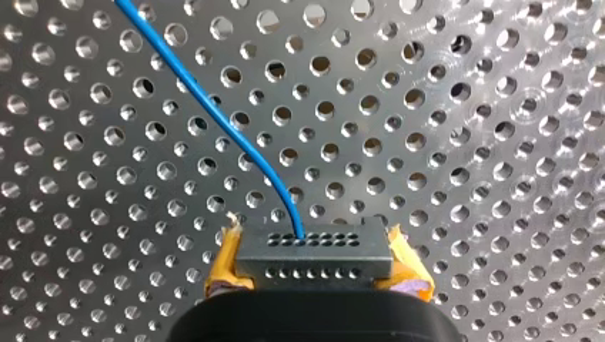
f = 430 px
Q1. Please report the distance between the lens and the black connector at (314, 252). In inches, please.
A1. 4.5 inches

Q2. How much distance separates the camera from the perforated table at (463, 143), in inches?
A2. 8.0 inches

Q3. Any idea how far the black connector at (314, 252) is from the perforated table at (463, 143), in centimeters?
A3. 11.9 centimeters

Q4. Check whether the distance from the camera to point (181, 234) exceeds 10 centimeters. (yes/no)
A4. yes

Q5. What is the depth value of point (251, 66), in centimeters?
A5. 19.0 centimeters

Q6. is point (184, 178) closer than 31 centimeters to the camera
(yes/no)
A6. yes

